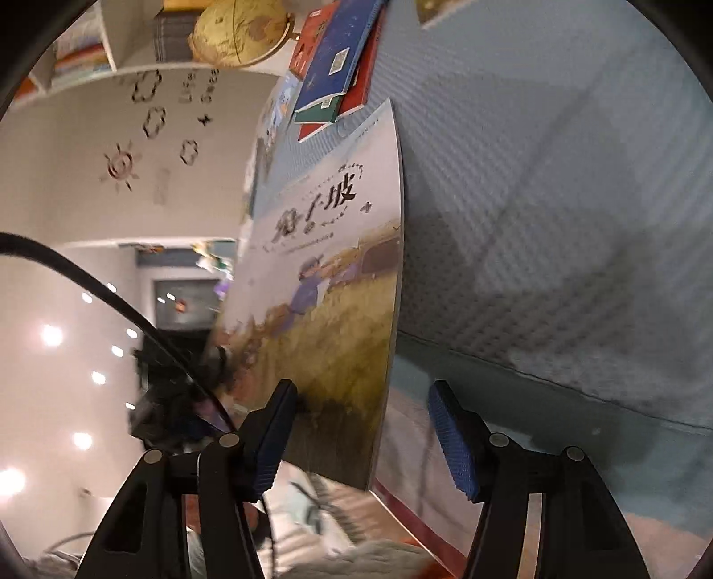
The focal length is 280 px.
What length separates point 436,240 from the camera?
0.414 feet

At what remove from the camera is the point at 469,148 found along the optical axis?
10.2cm

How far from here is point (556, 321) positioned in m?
0.078

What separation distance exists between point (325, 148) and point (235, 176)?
170.7 cm

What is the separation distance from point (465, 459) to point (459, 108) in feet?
0.492

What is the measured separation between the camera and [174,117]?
1.178 meters

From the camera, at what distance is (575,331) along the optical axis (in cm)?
7.1

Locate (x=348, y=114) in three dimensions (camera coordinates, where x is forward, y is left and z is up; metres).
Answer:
(0.195, 0.010, 0.176)

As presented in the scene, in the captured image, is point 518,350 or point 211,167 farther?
point 211,167

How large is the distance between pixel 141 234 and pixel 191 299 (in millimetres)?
3491

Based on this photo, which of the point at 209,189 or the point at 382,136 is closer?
the point at 382,136

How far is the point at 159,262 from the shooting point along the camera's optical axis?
150.50 inches

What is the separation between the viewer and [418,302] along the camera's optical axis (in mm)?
139

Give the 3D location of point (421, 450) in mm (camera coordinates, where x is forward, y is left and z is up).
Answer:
(140, -35, -77)

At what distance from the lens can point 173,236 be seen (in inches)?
56.35

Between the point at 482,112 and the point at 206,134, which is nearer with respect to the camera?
the point at 482,112

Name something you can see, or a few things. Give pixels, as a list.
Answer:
- QR code (340, 58)
